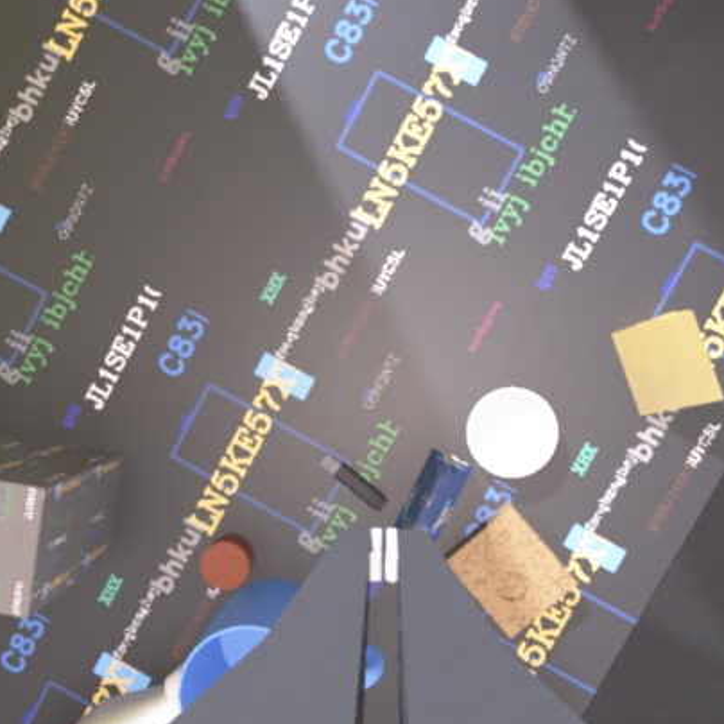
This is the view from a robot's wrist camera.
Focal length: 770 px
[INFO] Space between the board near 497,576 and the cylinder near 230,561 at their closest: 12.3cm
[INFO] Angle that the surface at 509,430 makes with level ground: 0 degrees
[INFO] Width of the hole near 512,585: 1.9cm
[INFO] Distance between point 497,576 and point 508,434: 8.8cm
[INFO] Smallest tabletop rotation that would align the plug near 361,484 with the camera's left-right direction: 39 degrees
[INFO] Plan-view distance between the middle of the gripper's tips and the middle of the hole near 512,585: 13.9cm
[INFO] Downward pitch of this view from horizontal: 86 degrees
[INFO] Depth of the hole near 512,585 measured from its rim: 0.4cm
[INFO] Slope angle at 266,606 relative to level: 89 degrees
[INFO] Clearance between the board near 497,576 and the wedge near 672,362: 9.9cm
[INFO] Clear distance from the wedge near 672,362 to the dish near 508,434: 5.5cm
